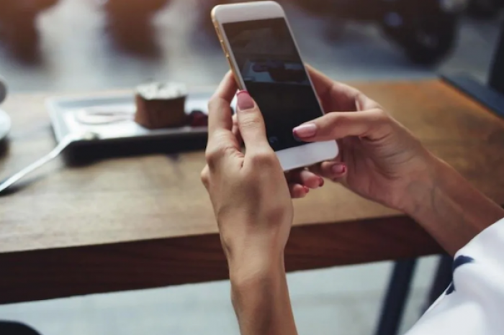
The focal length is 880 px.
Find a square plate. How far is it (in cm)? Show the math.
Position in the image: (119, 127)
Endpoints: (50, 117), (233, 101)
Size in pixels = sqrt((233 - 50)**2 + (117 - 101)**2) = 184 px
Physical size ~ 24.5 cm
Distance from the camera = focal length * physical size / size in pixels = 880 * 24.5 / 184 = 117.2 cm
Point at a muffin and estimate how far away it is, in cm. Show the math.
Position in the image: (160, 105)
Endpoints: (137, 106), (184, 104)
Size in pixels = sqrt((184 - 137)**2 + (106 - 104)**2) = 47 px
Physical size ~ 6.2 cm
Distance from the camera = focal length * physical size / size in pixels = 880 * 6.2 / 47 = 116.1 cm
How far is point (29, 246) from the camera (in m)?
0.928
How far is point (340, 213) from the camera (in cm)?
102.8
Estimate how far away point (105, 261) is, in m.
0.950
